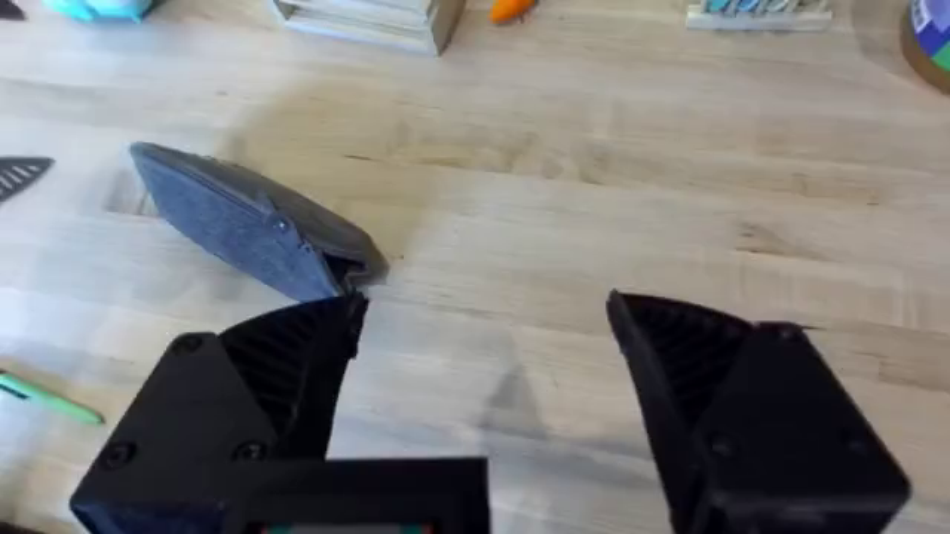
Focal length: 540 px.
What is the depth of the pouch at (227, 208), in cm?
45.3
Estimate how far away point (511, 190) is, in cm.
50.1
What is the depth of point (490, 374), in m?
0.45
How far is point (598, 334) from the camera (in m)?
0.45
